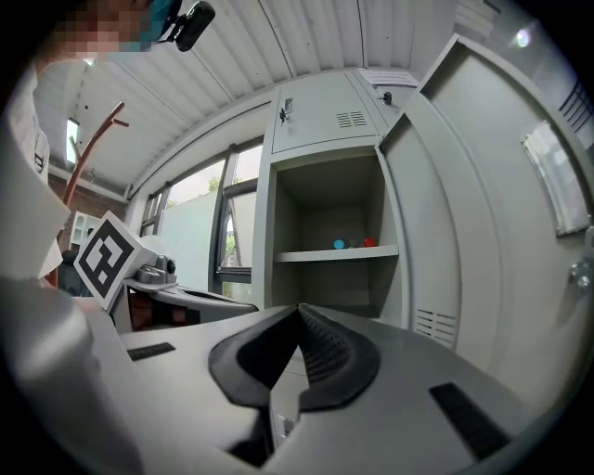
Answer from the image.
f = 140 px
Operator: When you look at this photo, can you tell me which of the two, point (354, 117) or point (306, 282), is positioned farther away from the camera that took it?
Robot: Point (306, 282).
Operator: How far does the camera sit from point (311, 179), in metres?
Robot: 0.410 meters.
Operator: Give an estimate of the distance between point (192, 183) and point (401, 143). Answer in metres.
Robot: 2.413 meters.
